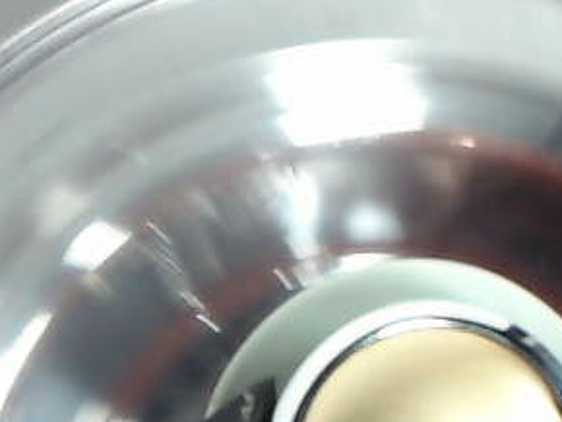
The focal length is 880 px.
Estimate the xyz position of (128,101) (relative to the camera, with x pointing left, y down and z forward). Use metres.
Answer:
(0.032, -0.023, 0.196)

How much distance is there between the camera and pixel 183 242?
0.198m

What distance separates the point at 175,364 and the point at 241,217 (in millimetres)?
35

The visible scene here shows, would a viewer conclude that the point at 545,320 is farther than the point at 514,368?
Yes

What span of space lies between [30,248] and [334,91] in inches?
2.82

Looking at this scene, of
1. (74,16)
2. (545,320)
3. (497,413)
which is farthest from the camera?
(74,16)

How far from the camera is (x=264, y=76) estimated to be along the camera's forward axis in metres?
0.196

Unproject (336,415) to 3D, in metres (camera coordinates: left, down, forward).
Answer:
(-0.007, 0.026, 0.111)

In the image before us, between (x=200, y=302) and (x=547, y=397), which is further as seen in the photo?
(x=200, y=302)

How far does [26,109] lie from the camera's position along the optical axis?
195 mm

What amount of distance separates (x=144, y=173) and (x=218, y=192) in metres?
0.016

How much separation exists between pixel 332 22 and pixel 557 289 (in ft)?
0.253

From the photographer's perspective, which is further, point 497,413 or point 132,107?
point 132,107

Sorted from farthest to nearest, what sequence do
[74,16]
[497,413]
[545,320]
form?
[74,16] → [545,320] → [497,413]

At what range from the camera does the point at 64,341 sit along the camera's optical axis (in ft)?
0.643

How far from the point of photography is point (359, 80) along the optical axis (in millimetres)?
195

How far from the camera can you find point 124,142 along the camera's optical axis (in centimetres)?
19.7

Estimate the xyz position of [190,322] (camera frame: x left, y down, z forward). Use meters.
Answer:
(0.019, 0.025, 0.199)

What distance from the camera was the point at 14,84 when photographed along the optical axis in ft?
0.633

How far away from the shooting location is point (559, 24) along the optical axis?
18.8 cm

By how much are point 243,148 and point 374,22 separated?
0.040m

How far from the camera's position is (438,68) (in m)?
0.192

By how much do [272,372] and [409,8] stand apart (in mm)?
94
